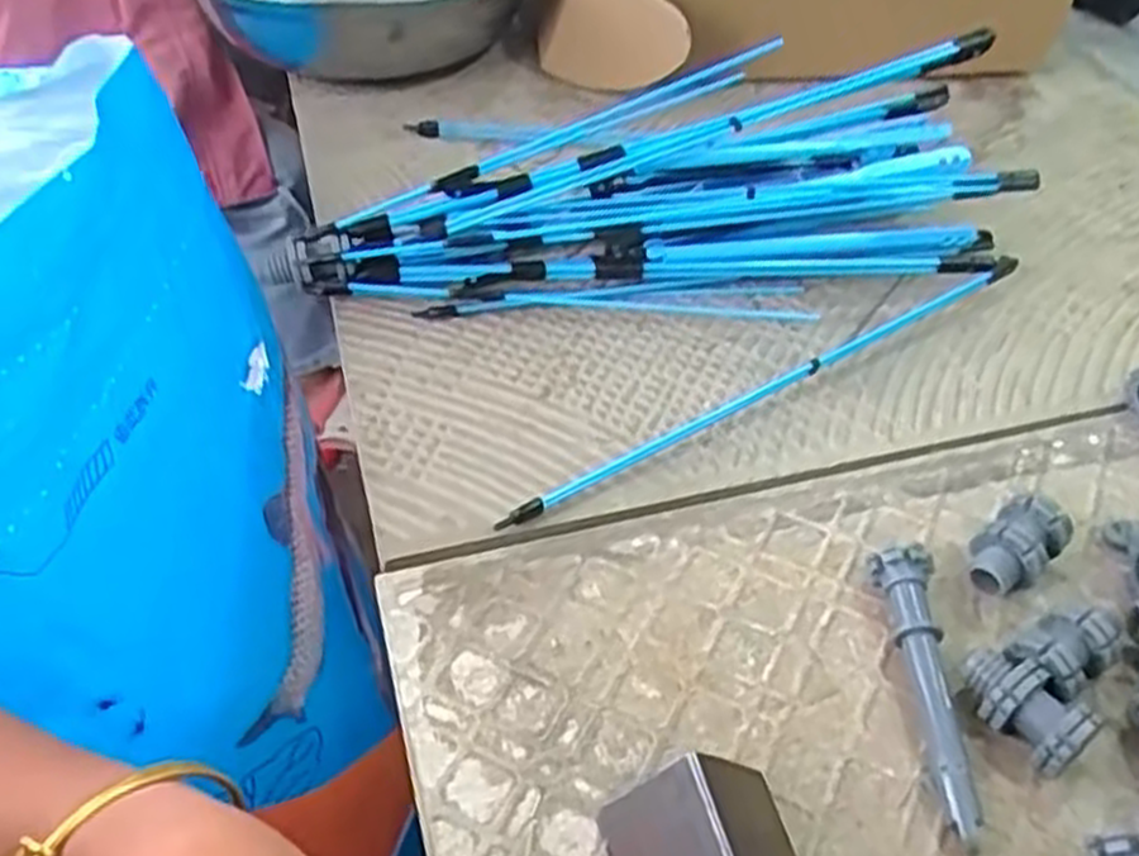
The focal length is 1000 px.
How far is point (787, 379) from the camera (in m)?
0.39
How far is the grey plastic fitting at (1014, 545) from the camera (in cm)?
33.8
